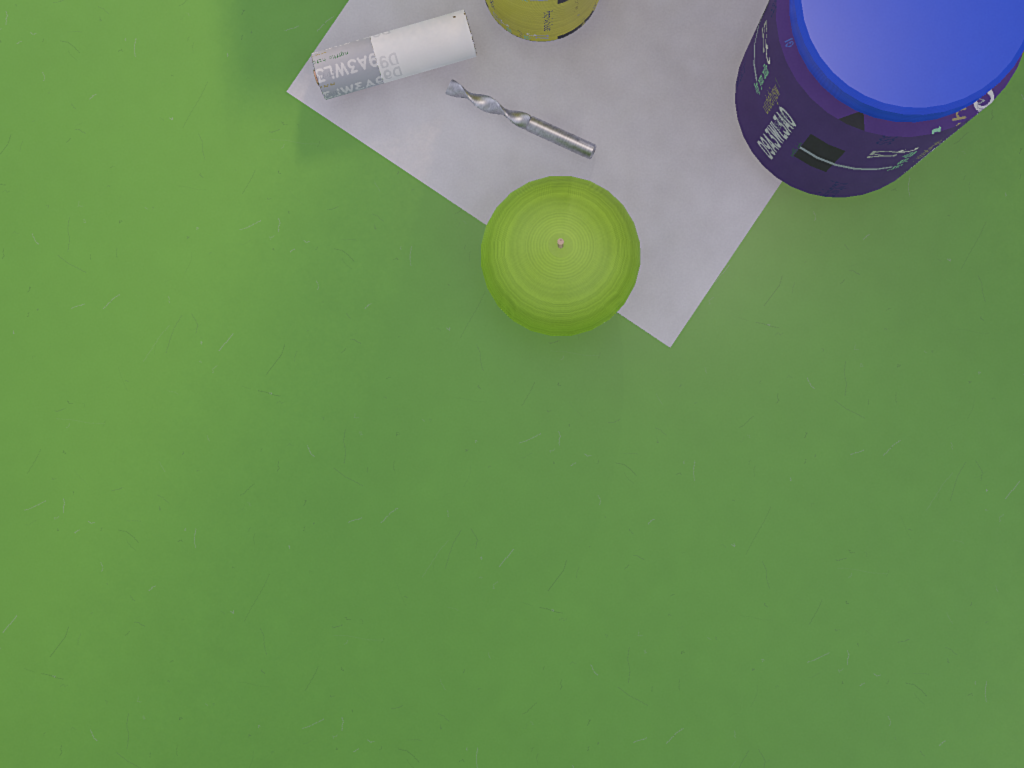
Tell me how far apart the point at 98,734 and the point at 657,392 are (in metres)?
0.29

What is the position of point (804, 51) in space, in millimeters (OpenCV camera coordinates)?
(101, -115, 492)

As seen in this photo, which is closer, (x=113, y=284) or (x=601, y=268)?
(x=601, y=268)

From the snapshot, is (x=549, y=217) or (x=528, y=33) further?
(x=528, y=33)

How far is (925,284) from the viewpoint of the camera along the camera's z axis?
0.62 metres

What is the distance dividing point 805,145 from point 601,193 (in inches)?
3.31

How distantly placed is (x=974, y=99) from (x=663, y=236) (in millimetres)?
173

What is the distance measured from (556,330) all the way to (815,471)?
13.4 centimetres

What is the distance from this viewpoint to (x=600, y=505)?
624 millimetres

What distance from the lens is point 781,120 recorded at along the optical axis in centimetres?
55.3

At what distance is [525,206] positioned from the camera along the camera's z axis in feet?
1.89

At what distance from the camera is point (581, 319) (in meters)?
0.58

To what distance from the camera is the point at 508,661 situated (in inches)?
24.47

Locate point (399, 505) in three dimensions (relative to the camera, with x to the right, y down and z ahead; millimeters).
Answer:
(-50, 54, 627)

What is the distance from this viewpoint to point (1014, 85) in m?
0.63

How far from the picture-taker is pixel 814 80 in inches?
19.71

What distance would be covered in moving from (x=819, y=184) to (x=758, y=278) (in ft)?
0.17

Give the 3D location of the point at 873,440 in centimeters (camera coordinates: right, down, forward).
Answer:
(15.8, 2.5, 62.1)

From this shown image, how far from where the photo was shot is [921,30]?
0.48m

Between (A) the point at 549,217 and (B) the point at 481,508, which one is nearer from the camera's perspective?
(A) the point at 549,217

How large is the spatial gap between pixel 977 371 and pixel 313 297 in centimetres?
29.5
